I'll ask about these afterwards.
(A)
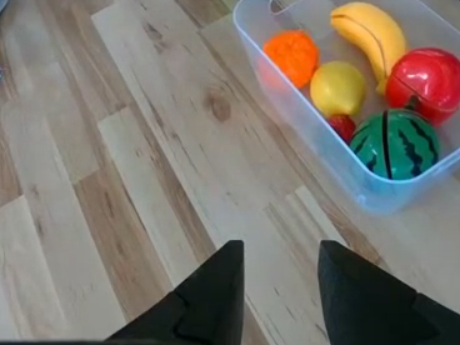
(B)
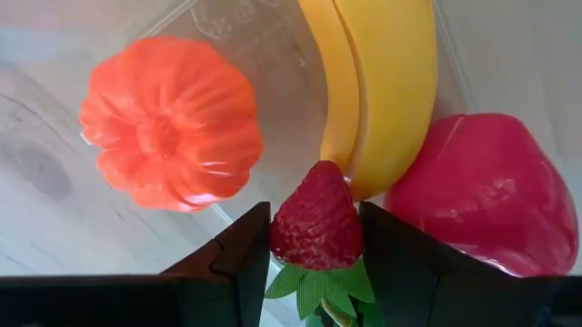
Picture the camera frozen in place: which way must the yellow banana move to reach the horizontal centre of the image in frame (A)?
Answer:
Left
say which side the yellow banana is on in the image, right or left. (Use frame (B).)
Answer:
Right
